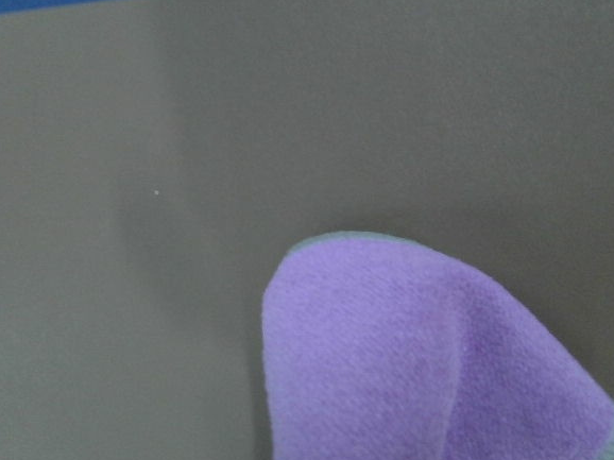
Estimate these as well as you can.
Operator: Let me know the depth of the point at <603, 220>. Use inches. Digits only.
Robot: 6.3
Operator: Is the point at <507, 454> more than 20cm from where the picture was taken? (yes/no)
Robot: No.
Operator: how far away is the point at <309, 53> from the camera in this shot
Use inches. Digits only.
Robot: 6.8
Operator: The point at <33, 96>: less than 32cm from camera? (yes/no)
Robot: Yes.
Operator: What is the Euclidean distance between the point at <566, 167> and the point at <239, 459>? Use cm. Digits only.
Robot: 16.8
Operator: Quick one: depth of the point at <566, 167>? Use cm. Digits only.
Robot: 16.1
